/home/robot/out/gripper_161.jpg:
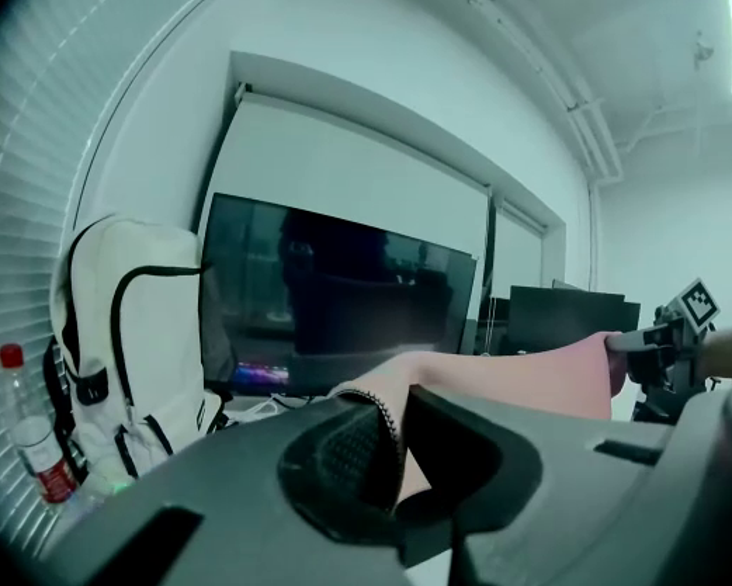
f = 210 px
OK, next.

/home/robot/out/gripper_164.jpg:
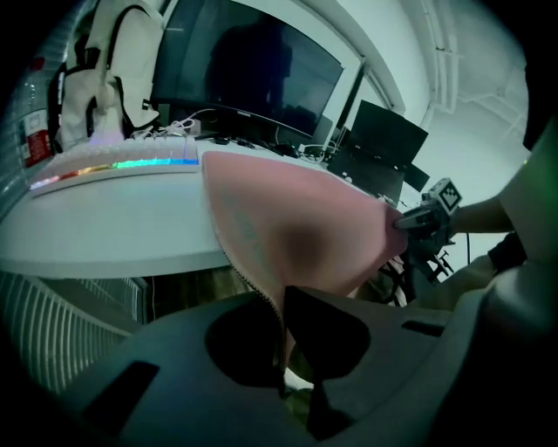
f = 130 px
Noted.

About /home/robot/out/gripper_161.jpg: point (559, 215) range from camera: 114.9 centimetres
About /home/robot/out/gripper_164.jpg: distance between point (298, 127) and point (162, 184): 53.6 centimetres
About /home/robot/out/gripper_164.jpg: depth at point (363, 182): 51.8 centimetres
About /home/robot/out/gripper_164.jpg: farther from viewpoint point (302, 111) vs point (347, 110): Point (347, 110)
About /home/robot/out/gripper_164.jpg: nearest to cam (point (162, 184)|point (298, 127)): Point (162, 184)
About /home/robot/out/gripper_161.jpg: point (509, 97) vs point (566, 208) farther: Point (566, 208)
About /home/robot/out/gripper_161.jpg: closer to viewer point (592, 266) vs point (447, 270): Point (447, 270)
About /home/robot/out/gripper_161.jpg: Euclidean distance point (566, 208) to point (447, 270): 177.4 centimetres
